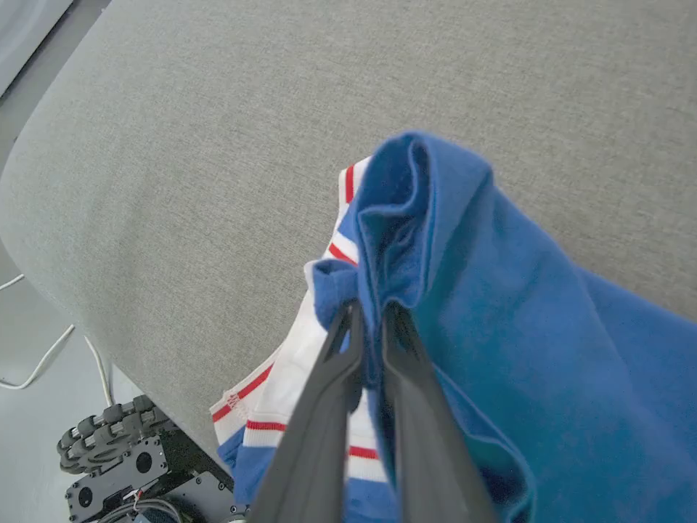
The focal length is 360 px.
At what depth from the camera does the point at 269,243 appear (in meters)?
0.227

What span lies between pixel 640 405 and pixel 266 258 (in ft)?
0.666

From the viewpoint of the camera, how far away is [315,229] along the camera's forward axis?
0.215 meters

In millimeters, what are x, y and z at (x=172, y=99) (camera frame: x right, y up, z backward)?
(-144, 133, -313)

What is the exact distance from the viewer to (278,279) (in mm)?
218

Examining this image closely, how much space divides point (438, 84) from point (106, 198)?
278 millimetres

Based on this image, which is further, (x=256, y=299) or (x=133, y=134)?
(x=133, y=134)

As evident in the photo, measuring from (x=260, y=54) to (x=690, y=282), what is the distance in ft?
1.011

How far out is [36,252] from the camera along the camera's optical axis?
1.145 feet

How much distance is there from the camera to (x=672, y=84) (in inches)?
6.63

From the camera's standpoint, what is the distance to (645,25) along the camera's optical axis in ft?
0.616

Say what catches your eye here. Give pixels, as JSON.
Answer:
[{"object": "T-shirt", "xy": [528, 349]}]

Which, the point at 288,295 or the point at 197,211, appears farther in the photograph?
the point at 197,211

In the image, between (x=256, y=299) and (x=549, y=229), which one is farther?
(x=256, y=299)

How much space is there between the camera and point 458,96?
0.208m

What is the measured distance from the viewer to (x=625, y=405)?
0.128m

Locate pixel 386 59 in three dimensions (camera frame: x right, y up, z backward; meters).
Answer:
(0.025, 0.130, -0.239)

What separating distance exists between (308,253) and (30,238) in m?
0.319
